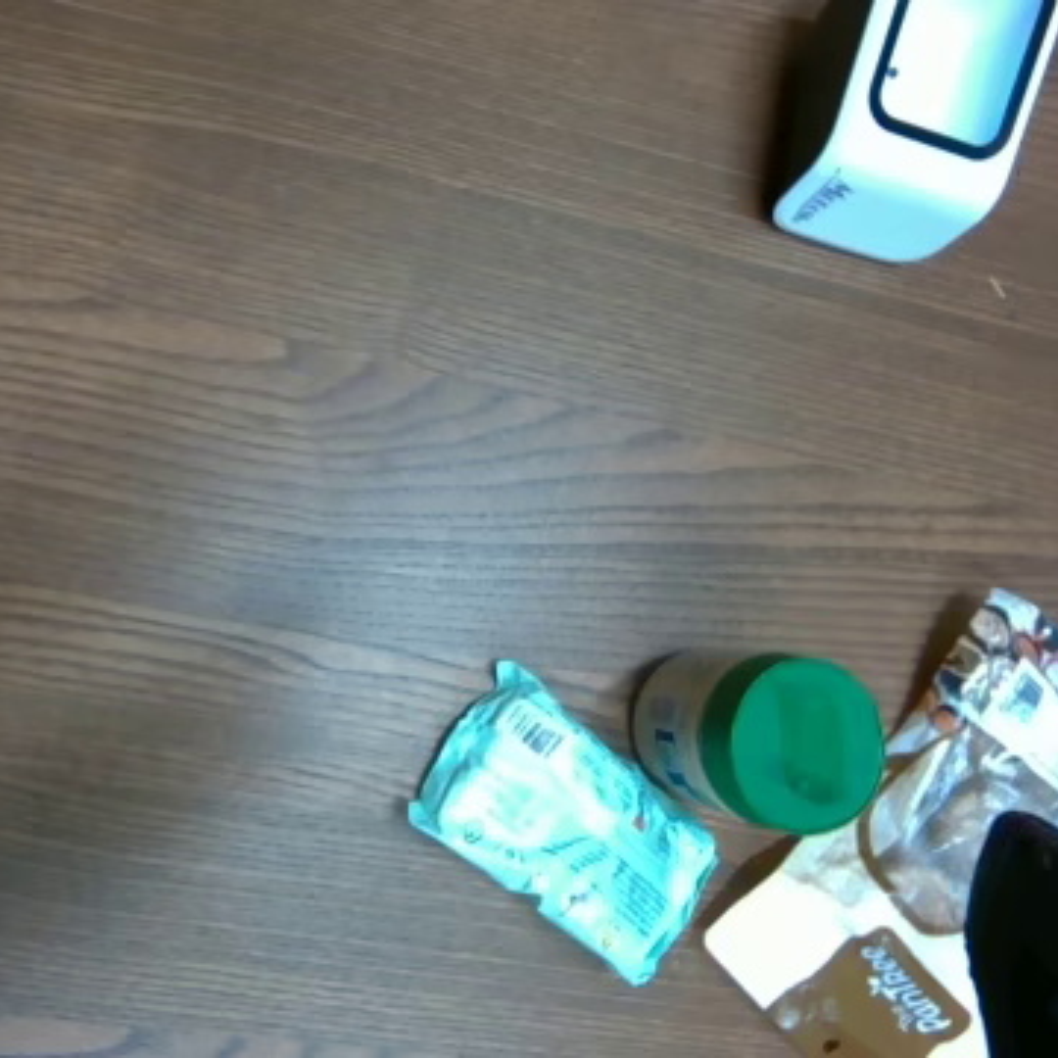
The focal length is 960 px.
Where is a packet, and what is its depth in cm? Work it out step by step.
Position in the image: (536, 803)
Endpoints: (451, 734), (691, 909)
Apparent size = √((691 - 451)² + (909 - 734)²) = 297 px
True size ≈ 12.1 cm
Distance = focal length · true size / apparent size = 960 · 12.1 / 297 = 39.1 cm
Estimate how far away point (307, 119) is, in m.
0.426
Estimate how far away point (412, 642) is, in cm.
41.0
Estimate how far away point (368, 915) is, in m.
0.395
